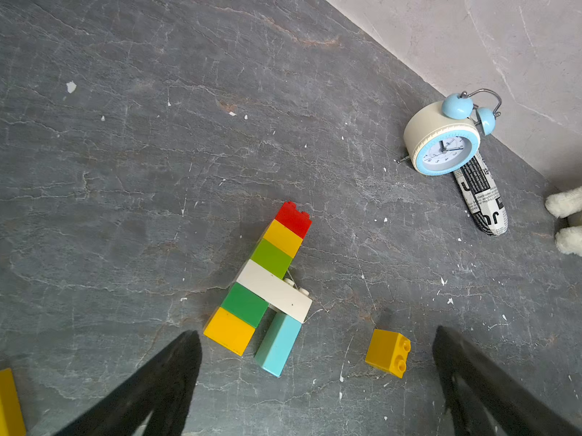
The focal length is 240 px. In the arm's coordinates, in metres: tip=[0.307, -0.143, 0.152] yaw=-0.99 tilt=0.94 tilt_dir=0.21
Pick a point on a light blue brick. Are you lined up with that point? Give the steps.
Light blue brick: at (279, 343)
Where the gripper would land if it went straight down: (254, 331)
Gap right in the image ≈ 0.019 m
Gap up in the image ≈ -0.009 m
Image right, in the arm's axes = (cos(yaw), sin(yaw)) = (cos(-0.99), sin(-0.99)) = (0.549, -0.836)
Image up, in the arm's axes = (-sin(yaw), cos(yaw)) = (0.836, 0.549)
Move = gap right × image right + gap up × image up = 0.019 × (0.549, -0.836) + (-0.009) × (0.836, 0.549) = (0.003, -0.021) m
New position = tip + move = (0.307, -0.143) + (0.003, -0.021) = (0.310, -0.164) m
Length of the move = √(0.003² + (-0.021)²) = 0.021 m
Lined up (within 0.02 m)? 0.021 ≥ 0.02, so no
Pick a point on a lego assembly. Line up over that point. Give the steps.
Lego assembly: at (268, 276)
Where the gripper would land if it went straight down: (254, 331)
Gap right in the image ≈ 0.007 m
Gap up in the image ≈ 0.037 m
Image right, in the arm's axes = (cos(yaw), sin(yaw)) = (cos(-0.99), sin(-0.99)) = (0.549, -0.836)
Image up, in the arm's axes = (-sin(yaw), cos(yaw)) = (0.836, 0.549)
Move = gap right × image right + gap up × image up = 0.007 × (0.549, -0.836) + 0.037 × (0.836, 0.549) = (0.035, 0.014) m
New position = tip + move = (0.307, -0.143) + (0.035, 0.014) = (0.342, -0.129) m
Length of the move = √(0.035² + 0.014²) = 0.038 m
Already lined up (within 0.02 m)? 0.038 ≥ 0.02, so no
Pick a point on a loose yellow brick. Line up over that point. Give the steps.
Loose yellow brick: at (389, 352)
Where the gripper would land if it went straight down: (254, 331)
Gap right in the image ≈ 0.124 m
Gap up in the image ≈ -0.020 m
Image right, in the arm's axes = (cos(yaw), sin(yaw)) = (cos(-0.99), sin(-0.99)) = (0.549, -0.836)
Image up, in the arm's axes = (-sin(yaw), cos(yaw)) = (0.836, 0.549)
Move = gap right × image right + gap up × image up = 0.124 × (0.549, -0.836) + (-0.020) × (0.836, 0.549) = (0.051, -0.115) m
New position = tip + move = (0.307, -0.143) + (0.051, -0.115) = (0.358, -0.258) m
Length of the move = √(0.051² + (-0.115)²) = 0.126 m
Already lined up (within 0.02 m)? 0.126 ≥ 0.02, so no
